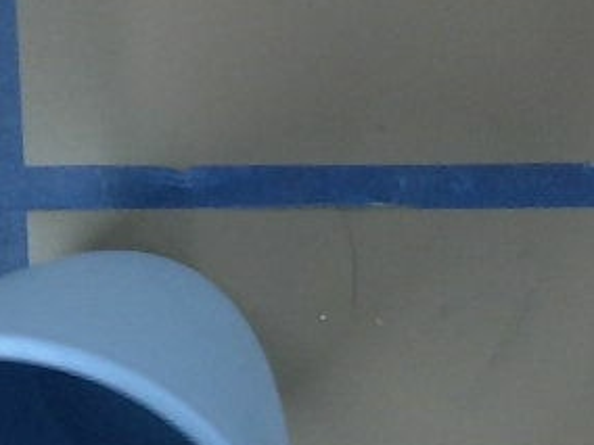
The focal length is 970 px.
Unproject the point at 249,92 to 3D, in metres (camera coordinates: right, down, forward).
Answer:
(-0.010, -0.028, 0.207)

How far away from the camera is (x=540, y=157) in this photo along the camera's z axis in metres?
0.21

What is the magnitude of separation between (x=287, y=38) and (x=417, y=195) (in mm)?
44

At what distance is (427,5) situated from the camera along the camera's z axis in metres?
0.20

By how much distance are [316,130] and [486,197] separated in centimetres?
3.9

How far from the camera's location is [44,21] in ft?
0.67

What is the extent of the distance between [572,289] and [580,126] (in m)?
0.04

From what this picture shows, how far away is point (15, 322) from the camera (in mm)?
119

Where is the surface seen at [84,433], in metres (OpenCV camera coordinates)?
(-0.048, 0.048, 0.218)

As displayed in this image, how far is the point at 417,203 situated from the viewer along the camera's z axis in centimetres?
21.1

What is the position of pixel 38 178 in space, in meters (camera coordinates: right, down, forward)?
(-0.057, -0.010, 0.211)

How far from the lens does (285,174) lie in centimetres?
21.0

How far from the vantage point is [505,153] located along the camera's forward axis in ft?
0.68

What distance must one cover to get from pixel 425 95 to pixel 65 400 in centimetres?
10.4

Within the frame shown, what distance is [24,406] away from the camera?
0.21 m

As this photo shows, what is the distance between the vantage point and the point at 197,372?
12.9 cm

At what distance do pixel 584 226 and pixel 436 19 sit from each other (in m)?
0.06
